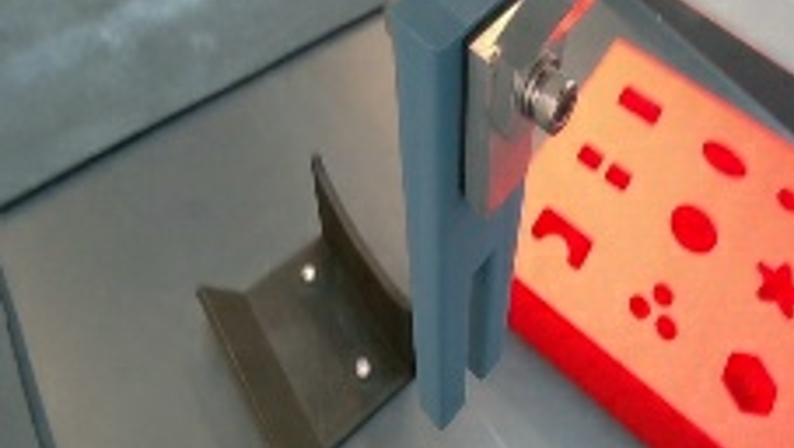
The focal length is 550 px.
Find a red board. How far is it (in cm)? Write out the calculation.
Position in the image: (687, 264)
Endpoints: (609, 409), (790, 143)
Size in pixels = √((790 - 609)² + (409 - 143)²) = 322 px
True size ≈ 23.8 cm
Depth = focal length × true size / size in pixels = 550 × 23.8 / 322 = 40.7 cm
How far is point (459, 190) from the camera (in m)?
0.150
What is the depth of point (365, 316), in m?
0.411
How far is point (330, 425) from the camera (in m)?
0.373
